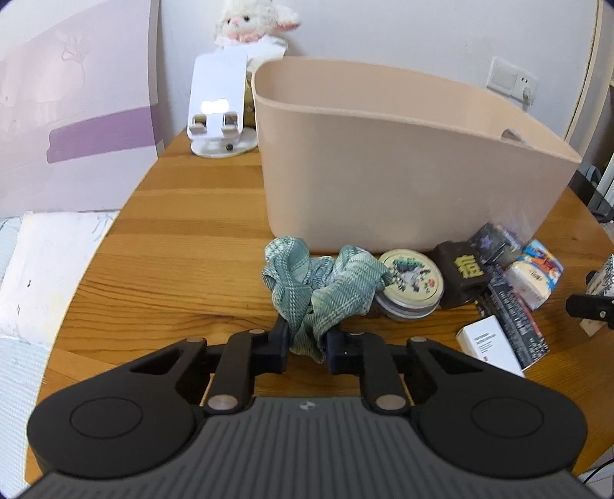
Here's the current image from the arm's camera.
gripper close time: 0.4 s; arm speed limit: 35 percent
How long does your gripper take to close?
My gripper takes 0.4 s to close.
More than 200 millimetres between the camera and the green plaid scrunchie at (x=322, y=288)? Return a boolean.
false
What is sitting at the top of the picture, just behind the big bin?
A white stuffed toy
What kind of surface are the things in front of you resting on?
They are resting on a brown wooden tabletop.
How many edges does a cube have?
Twelve edges
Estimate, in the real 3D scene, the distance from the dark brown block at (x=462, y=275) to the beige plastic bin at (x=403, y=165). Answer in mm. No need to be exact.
88
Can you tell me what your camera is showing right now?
A black gripper is in front of a bunched-up green plaid cloth on a wooden table, with a large beige bin behind it and a round tin and several small boxes to the right.
